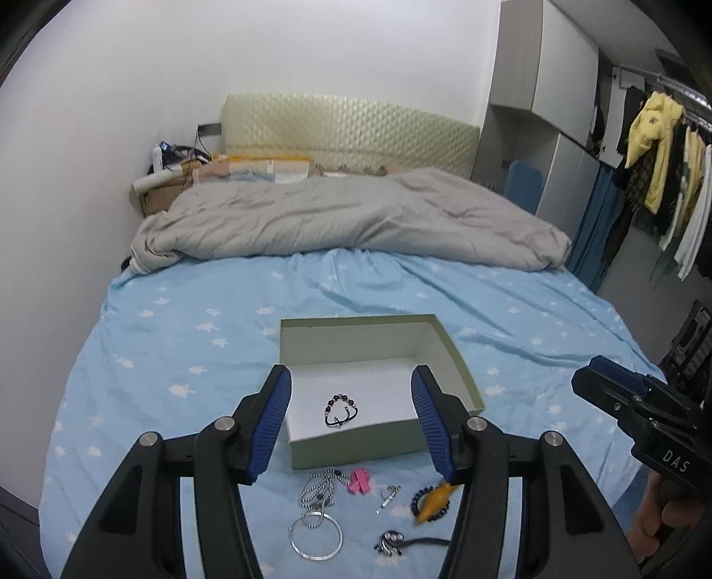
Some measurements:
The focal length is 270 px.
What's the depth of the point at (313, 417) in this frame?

Around 0.374 m.

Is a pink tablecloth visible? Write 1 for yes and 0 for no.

0

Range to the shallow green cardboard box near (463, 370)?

Around 0.353 m.

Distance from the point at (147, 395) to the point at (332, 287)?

Around 0.444 m.

